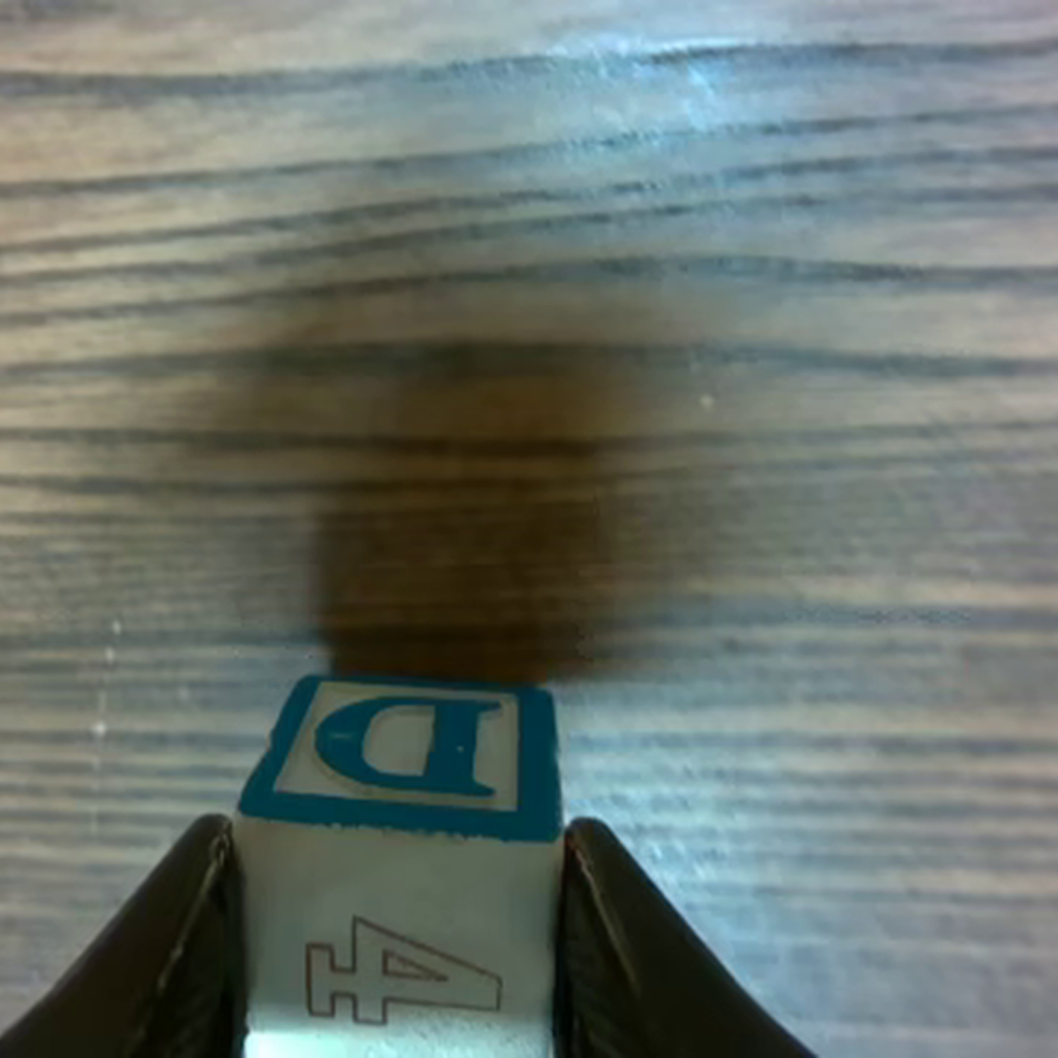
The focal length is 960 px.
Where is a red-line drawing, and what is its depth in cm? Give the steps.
Pixel: (415, 974)
Endpoints: (307, 969), (489, 969)
Size in pixels = 489 - 307 = 182 px
Real size ~ 1.7 cm
Depth = focal length * real size / size in pixels = 960 * 1.7 / 182 = 9.0 cm
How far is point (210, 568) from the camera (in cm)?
12.1
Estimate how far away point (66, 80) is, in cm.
11.0
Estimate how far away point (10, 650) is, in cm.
12.7
